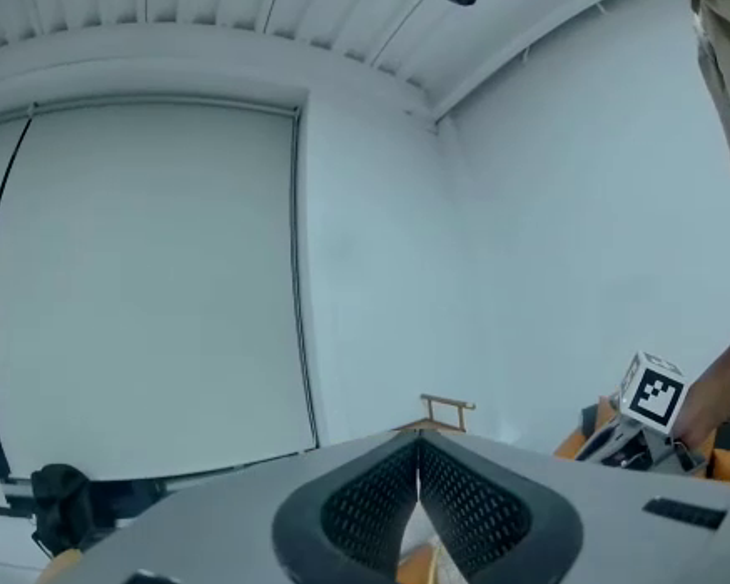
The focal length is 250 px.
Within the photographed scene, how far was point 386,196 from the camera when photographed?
1491 millimetres

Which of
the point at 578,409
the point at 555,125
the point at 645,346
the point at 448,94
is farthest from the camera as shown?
the point at 448,94

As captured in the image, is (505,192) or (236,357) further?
(505,192)

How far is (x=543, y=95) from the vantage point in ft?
3.709

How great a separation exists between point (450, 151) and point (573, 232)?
1155mm

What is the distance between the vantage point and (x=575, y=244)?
3.314 feet

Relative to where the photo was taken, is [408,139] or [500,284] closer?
[500,284]

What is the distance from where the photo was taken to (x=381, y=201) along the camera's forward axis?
1469 millimetres

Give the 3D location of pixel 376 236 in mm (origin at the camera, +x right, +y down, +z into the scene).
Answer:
(61, -315, 1406)

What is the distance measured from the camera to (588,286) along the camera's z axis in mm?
941

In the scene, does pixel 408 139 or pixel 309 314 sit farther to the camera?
pixel 408 139

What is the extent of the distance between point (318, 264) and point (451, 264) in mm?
860

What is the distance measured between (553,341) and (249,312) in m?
1.575

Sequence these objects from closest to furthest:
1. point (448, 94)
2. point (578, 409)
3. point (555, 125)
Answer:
point (578, 409), point (555, 125), point (448, 94)

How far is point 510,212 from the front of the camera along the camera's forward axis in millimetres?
1369

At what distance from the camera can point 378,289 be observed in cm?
134.1

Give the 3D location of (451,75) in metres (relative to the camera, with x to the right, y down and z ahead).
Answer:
(0.537, -1.528, 1.388)

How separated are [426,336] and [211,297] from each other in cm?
114.4

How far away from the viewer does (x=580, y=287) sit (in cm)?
97.8

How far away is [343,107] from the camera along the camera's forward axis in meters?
1.497

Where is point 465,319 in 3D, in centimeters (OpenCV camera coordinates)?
(64.2, 17.8, 152.6)

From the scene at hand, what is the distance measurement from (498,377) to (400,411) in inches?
26.09

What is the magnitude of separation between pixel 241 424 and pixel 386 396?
727mm
